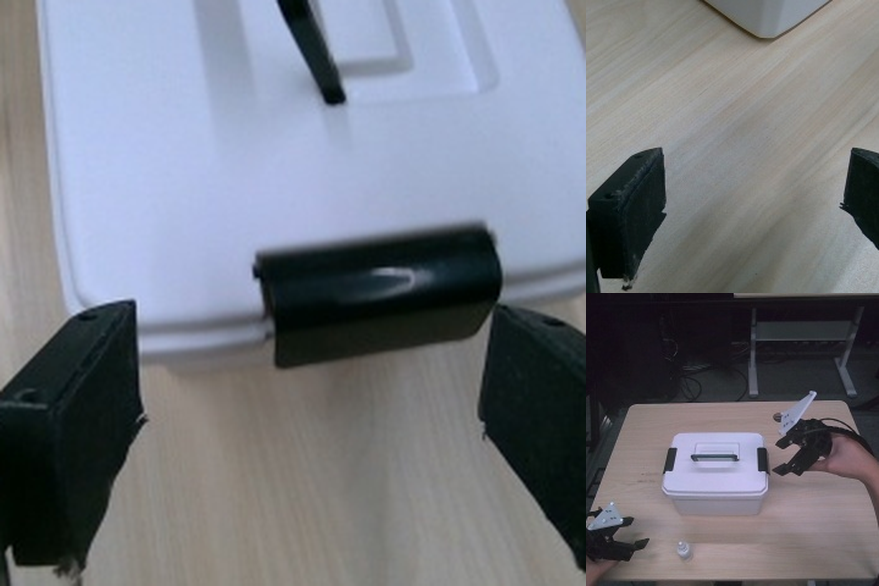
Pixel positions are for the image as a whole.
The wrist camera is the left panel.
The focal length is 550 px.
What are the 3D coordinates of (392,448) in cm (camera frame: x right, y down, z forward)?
(5.1, 8.1, 29.0)

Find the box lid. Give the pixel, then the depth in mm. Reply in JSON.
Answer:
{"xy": [317, 133], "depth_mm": 169}

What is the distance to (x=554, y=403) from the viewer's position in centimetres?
8.3

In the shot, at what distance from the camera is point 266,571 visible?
0.873ft

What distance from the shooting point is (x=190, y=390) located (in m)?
0.285

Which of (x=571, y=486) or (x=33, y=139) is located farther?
(x=33, y=139)

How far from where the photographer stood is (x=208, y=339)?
0.157 meters

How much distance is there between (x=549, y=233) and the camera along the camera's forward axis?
0.559 feet

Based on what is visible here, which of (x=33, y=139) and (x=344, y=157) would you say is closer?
(x=344, y=157)

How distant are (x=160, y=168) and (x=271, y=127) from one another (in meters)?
0.036

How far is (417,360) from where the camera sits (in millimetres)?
304

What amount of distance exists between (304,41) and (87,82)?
0.232 feet

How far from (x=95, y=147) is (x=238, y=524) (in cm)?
19.5

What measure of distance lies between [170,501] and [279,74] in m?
0.206

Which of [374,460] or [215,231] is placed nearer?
[215,231]

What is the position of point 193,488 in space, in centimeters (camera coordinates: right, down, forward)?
(-5.0, 9.8, 27.3)

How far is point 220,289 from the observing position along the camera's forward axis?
154 mm

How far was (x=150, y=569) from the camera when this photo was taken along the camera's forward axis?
26.0cm
